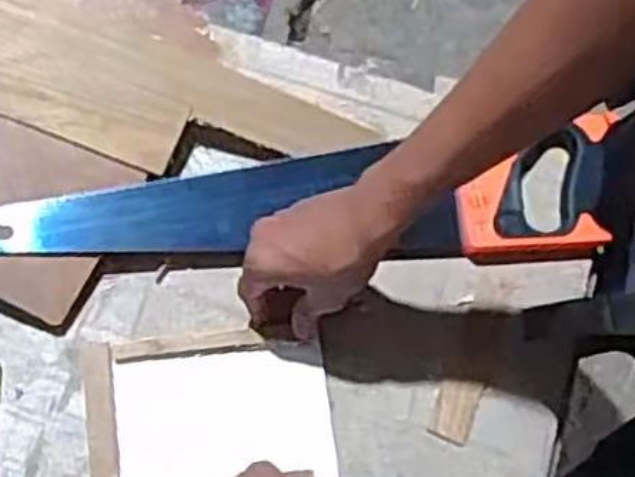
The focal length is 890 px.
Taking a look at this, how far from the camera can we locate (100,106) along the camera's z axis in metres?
0.712

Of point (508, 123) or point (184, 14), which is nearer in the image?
point (508, 123)

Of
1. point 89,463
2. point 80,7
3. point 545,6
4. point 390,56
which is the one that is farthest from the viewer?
point 390,56

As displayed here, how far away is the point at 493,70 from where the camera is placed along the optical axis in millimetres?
503

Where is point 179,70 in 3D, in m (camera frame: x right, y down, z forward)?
(-0.114, -0.138, 0.734)

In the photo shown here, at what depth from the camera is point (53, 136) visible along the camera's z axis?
0.700m

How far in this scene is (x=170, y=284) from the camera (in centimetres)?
70.7

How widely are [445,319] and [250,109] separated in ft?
0.778

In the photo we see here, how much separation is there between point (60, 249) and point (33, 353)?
85 mm

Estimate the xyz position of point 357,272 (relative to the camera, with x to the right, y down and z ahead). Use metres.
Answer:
(0.027, 0.023, 0.617)

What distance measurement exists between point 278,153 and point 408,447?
26.1 centimetres

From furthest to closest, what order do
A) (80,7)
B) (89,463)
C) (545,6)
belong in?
(80,7) → (89,463) → (545,6)

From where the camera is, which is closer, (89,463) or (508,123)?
(508,123)

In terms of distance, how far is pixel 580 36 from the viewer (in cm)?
47.5

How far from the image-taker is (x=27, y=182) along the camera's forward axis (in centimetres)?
69.0

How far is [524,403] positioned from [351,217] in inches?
9.24

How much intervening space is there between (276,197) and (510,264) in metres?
0.204

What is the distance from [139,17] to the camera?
73.6 cm

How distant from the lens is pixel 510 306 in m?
0.740

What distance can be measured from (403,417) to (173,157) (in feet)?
0.912

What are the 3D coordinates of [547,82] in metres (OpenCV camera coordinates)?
(0.122, -0.083, 0.492)

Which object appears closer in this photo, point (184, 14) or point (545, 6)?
point (545, 6)

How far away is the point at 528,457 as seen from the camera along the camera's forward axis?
0.701m
